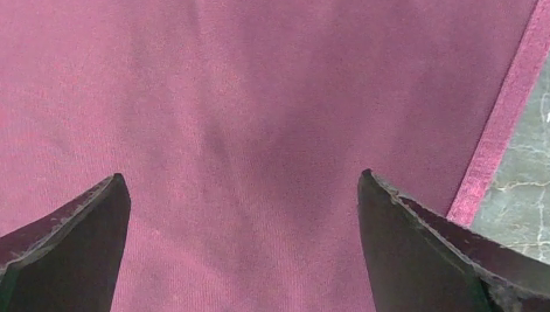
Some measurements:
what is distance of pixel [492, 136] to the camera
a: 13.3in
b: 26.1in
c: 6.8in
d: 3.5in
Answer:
c
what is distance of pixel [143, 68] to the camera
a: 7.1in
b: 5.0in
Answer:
a
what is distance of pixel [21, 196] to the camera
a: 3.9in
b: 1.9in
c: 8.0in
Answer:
c
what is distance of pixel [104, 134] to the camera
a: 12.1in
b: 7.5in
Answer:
b
